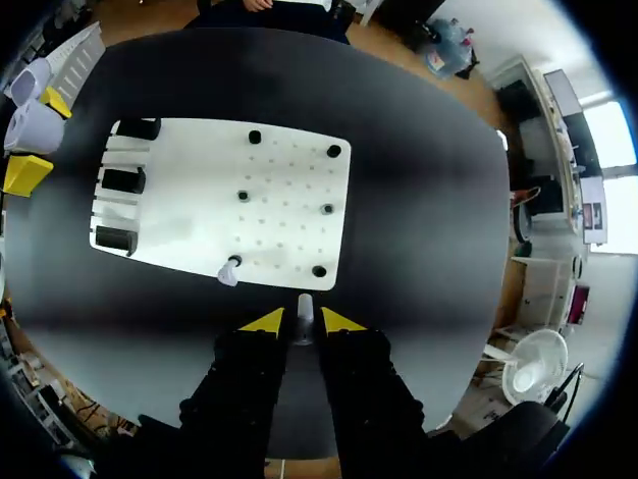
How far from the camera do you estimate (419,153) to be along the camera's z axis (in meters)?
0.247

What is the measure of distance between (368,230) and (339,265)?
49 millimetres

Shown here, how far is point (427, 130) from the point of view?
25.2 cm

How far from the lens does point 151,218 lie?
0.552 ft

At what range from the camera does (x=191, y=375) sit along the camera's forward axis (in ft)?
0.608

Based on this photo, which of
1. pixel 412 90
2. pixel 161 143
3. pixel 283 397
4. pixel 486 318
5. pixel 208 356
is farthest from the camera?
pixel 486 318

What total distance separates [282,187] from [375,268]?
5.19 inches

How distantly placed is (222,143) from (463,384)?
1.929 feet

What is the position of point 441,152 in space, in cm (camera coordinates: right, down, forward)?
(17.9, -12.4, 25.8)

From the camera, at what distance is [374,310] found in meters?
0.236

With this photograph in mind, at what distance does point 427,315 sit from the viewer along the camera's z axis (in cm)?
25.8

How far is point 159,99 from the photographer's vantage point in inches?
6.48

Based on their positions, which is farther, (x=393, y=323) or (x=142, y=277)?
(x=393, y=323)

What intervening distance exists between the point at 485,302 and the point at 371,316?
25.5cm

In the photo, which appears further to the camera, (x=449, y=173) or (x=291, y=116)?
(x=449, y=173)

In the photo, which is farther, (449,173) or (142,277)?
(449,173)

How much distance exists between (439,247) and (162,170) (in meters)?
0.342

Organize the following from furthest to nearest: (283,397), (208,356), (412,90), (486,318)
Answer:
(486,318) → (412,90) → (283,397) → (208,356)

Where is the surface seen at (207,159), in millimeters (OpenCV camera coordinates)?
(-109, -78, 181)

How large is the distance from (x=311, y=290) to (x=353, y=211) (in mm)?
93

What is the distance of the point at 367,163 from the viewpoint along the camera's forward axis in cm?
22.8

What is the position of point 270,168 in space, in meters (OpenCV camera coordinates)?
(-0.046, -0.068, 0.197)

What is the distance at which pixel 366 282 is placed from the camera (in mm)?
232
